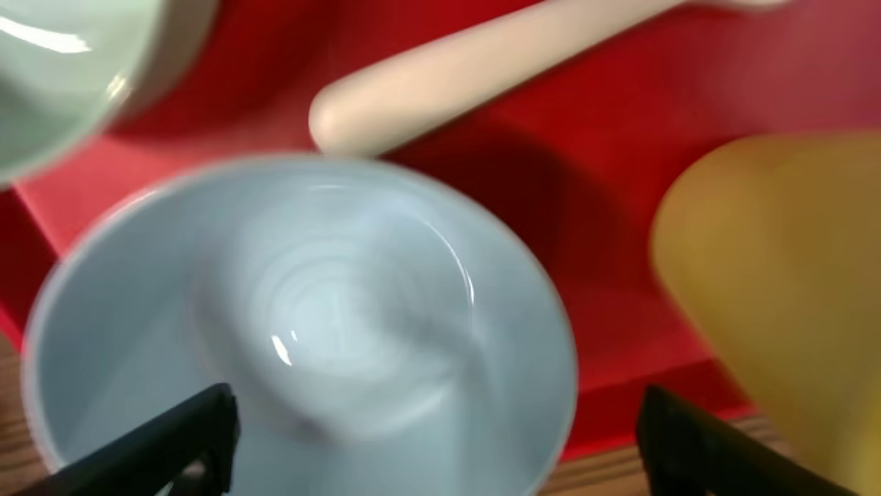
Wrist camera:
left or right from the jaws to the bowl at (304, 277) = left
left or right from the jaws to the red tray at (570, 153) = right
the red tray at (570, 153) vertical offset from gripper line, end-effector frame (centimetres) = 3.9 up
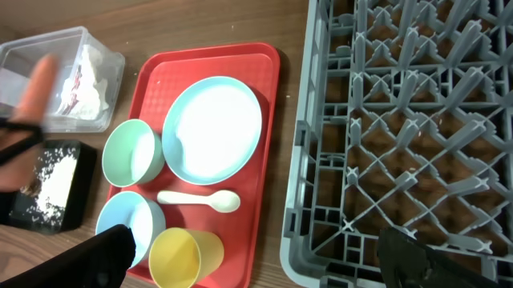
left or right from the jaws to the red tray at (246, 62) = left
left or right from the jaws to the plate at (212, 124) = left
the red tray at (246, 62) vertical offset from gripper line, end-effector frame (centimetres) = 1.1 up
